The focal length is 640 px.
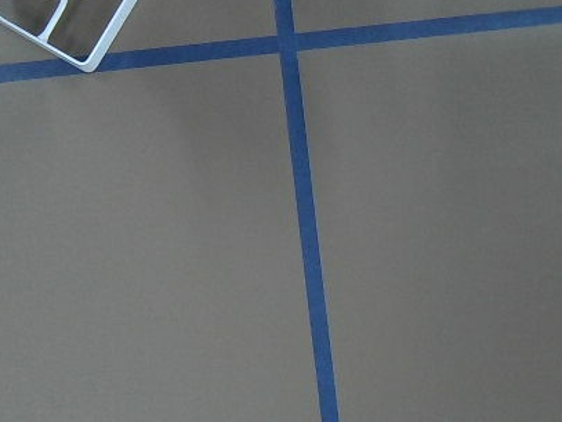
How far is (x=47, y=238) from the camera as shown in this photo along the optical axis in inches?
14.13

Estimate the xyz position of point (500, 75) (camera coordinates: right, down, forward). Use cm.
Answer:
(12.5, -7.7, 37.4)

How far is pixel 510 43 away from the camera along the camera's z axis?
0.376 metres

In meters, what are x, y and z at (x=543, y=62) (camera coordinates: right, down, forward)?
(0.150, -0.084, 0.376)

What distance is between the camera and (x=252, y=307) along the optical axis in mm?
360

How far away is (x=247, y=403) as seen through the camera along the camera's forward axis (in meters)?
0.356

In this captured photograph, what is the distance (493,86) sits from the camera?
1.226ft

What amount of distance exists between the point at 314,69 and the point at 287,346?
0.515ft

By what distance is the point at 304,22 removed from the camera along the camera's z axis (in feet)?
1.222

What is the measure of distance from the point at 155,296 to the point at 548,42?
0.267m

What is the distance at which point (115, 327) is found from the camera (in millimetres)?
357

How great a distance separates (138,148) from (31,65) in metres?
0.075

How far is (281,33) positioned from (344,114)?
0.057 metres

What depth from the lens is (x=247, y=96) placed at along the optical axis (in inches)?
14.50

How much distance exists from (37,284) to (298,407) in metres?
0.162

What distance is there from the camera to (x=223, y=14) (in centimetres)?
37.1

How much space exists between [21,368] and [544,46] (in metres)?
0.348

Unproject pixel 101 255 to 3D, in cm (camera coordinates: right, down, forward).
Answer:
(-10.1, 2.5, 35.9)
